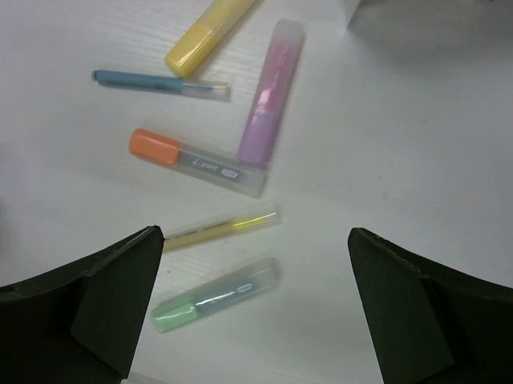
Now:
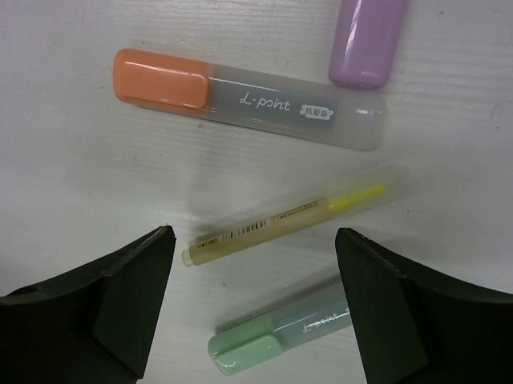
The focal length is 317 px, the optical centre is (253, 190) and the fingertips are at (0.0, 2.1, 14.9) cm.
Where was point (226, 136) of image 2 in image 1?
[184, 180]
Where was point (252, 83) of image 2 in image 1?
[200, 155]
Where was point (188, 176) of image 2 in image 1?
[160, 200]
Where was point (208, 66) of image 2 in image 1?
[180, 143]
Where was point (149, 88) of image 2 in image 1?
[148, 149]
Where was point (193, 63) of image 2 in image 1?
[172, 141]
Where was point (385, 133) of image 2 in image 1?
[265, 190]
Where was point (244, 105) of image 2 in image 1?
[195, 165]
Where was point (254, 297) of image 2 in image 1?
[187, 281]
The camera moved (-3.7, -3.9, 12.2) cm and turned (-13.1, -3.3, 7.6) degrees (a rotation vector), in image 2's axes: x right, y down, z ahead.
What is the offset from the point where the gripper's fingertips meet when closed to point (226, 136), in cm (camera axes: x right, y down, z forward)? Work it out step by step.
Same point in image 1: (184, 180)
Lens distortion: small
Corrected for the turn = (184, 180) rotated by (13.1, 3.3, -7.6) degrees = (196, 115)
Parallax in x = 196 − 226 = -30 px
Pixels from centre = 196 − 253 = -57 px
Depth = (focal length × move right − pixels from centre × move ahead) ÷ parallax = (317 × (-3.7) − (-57) × 12.2) ÷ (-30) = (-1172.9 − (-695.4)) ÷ (-30) = -477.5 ÷ (-30) = 15.9 cm
Right of the camera = (x − centre x) × depth ÷ focal length = (226 − 253) × 15.9 ÷ 317 = -1.4 cm
Down from the camera = (y − centre y) × depth ÷ focal length = (136 − 190) × 15.9 ÷ 317 = -2.7 cm
Offset = (right, down, depth) − fingertips = (-1.4, -2.7, 15.9) − (0.0, 2.1, 14.9) = (-1.4, -4.8, 1.0) cm
Between the fingers? no
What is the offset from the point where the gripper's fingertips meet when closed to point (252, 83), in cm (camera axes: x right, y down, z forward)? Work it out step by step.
Same point in image 1: (200, 155)
Lens distortion: small
Corrected for the turn = (200, 155) rotated by (13.1, 3.3, -7.6) degrees = (207, 86)
Parallax in x = 207 − 252 = -45 px
Pixels from centre = 207 − 253 = -46 px
Depth = (focal length × move right − pixels from centre × move ahead) ÷ parallax = (317 × (-3.7) − (-46) × 12.2) ÷ (-45) = (-1172.9 − (-561.2)) ÷ (-45) = -611.7 ÷ (-45) = 13.6 cm
Right of the camera = (x − centre x) × depth ÷ focal length = (252 − 253) × 13.6 ÷ 317 = 0.0 cm
Down from the camera = (y − centre y) × depth ÷ focal length = (83 − 190) × 13.6 ÷ 317 = -4.6 cm
Offset = (right, down, depth) − fingertips = (0.0, -4.6, 13.6) − (0.0, 2.1, 14.9) = (0.0, -6.7, -1.3) cm
Between the fingers? no
